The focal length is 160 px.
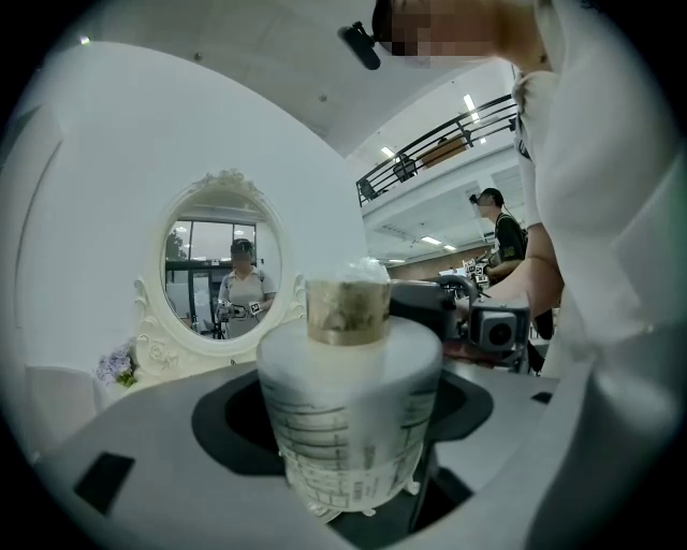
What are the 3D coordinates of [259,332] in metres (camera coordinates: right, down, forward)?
(-0.305, 0.209, 0.526)

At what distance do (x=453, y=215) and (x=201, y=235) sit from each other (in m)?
3.92

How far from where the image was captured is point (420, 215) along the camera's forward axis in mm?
3032

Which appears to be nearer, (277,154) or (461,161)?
(277,154)

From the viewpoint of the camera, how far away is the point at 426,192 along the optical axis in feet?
7.80

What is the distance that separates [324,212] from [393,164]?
2996mm

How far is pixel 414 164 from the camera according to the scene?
270.1cm

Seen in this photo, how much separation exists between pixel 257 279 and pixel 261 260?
81 mm

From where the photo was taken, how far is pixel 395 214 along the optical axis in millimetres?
2963

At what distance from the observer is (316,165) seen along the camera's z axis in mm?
877

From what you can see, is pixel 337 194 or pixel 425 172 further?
pixel 425 172

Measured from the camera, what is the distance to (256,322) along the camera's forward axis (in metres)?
0.56

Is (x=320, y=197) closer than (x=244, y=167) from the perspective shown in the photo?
No

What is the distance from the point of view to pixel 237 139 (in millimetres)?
548

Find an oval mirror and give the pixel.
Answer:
(222, 269)

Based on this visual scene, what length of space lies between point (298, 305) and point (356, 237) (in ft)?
1.89

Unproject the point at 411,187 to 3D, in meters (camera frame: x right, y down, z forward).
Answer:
(1.190, -1.532, 2.528)

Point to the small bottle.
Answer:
[349, 414]

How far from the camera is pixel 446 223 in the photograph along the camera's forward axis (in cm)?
342.0
